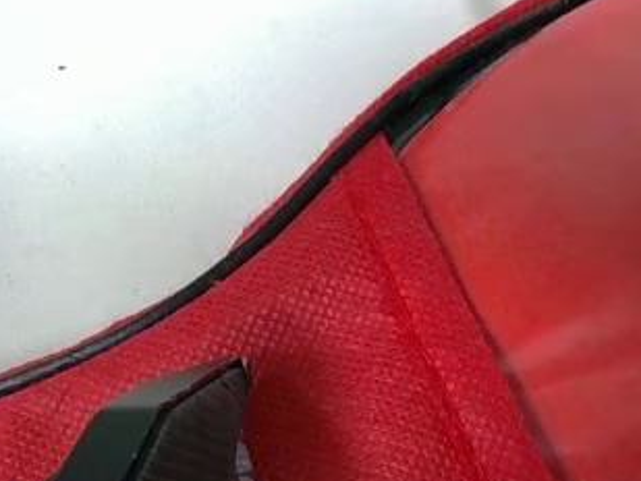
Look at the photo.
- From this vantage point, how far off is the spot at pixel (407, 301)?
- roughly 10.8 centimetres
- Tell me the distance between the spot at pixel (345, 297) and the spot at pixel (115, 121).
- roughly 8.2 centimetres
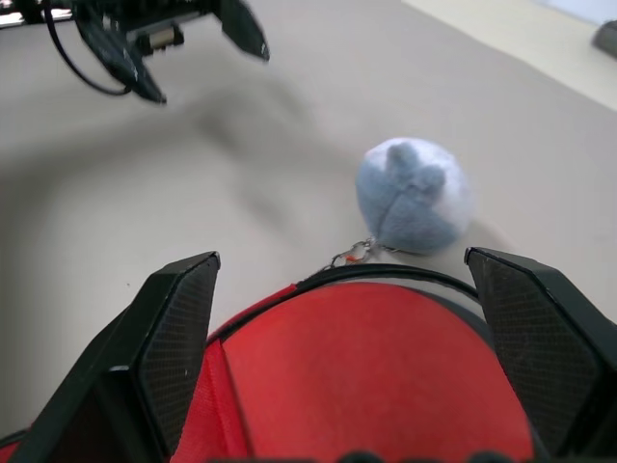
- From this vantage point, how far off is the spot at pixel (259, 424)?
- roughly 17.4 centimetres
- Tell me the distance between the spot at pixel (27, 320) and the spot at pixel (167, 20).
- roughly 21.7 centimetres
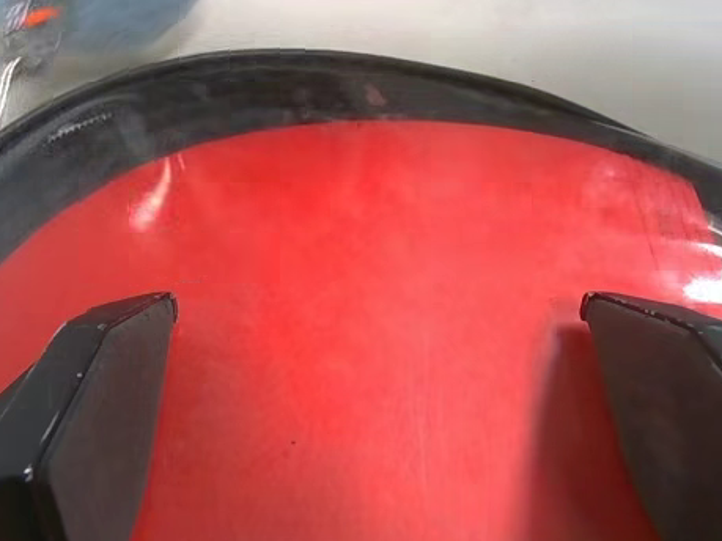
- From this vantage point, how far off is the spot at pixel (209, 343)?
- roughly 10.7 centimetres
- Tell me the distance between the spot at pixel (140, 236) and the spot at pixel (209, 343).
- roughly 2.9 centimetres
